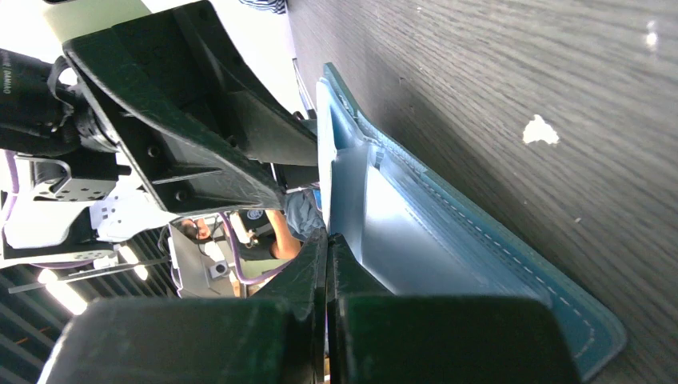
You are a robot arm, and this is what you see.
Input: For this image, is the camera closer to the spot at (x=30, y=306) or not, when compared with the spot at (x=163, y=93)?
Output: no
Input: Pick the nearer of the spot at (x=261, y=100) and the spot at (x=480, y=44).
Output: the spot at (x=480, y=44)
Input: Estimate how far from the lens the spot at (x=362, y=58) is. Use mm. No need to be exact.
Output: ~197 mm
